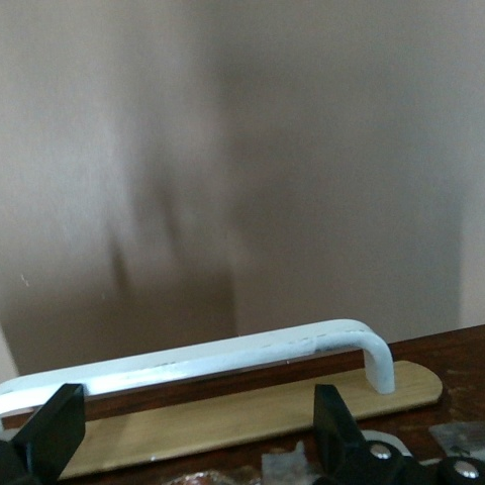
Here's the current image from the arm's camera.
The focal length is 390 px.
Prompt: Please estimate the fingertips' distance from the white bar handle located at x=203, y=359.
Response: about 1.9 cm

